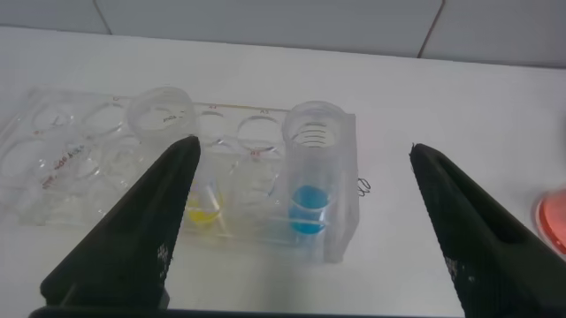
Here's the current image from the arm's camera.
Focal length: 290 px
Input: How much larger is the depth of point (251, 74) than that of point (456, 188)?
a. 24.2 cm
b. 13.2 cm
Output: a.
Input: How much larger is the depth of point (199, 82) than that of point (146, 208)?
a. 51.8 cm
b. 24.4 cm
Output: b.
Input: How much larger is the depth of point (202, 110) than that of point (426, 193)?
a. 4.4 cm
b. 41.3 cm
c. 19.5 cm
d. 9.2 cm
Output: c.
Input: Checking: how far is point (201, 21) from my camera right now?
a. 18.1 cm
b. 34.9 cm
c. 9.3 cm
d. 4.8 cm
Output: b.
Input: need distance point (199, 82) to point (426, 193)
a. 14.0 cm
b. 19.9 cm
c. 40.5 cm
d. 28.4 cm
Output: d.
